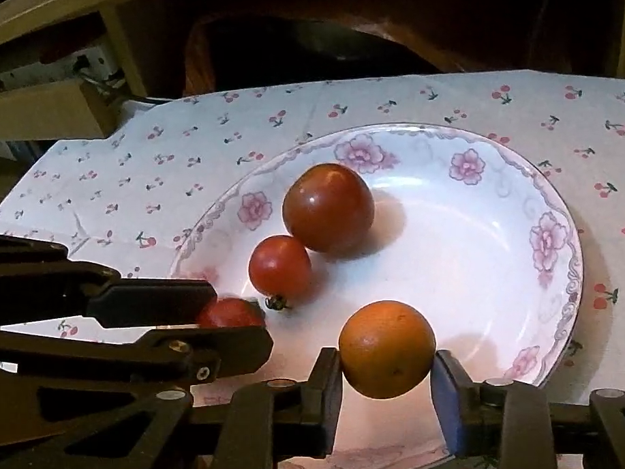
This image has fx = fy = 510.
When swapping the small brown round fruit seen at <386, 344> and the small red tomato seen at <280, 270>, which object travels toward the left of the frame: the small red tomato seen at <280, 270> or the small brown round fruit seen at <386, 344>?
The small brown round fruit
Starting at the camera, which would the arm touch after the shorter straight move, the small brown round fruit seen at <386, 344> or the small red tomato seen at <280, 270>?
The small brown round fruit
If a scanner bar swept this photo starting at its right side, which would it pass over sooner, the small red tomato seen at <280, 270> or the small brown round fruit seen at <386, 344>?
The small brown round fruit
